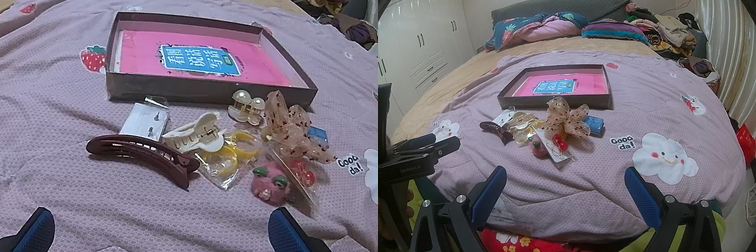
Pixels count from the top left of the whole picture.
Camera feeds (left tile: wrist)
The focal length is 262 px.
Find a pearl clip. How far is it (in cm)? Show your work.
Position in the image: (247, 107)
Endpoints: (242, 122), (252, 97)
Size in the image = sqrt((252 - 242)**2 + (122 - 97)**2) = 27 px
Physical size ~ 3.3 cm
Depth = focal length * physical size / size in the image = 262 * 3.3 / 27 = 32.0 cm
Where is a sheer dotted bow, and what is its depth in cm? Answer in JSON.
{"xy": [296, 128], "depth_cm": 24.6}
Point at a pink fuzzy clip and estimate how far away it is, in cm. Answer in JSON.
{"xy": [270, 183], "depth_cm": 23.1}
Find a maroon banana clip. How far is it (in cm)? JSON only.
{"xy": [142, 158], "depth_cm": 25.6}
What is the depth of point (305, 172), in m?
0.237
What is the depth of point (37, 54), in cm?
37.0
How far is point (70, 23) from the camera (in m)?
0.450
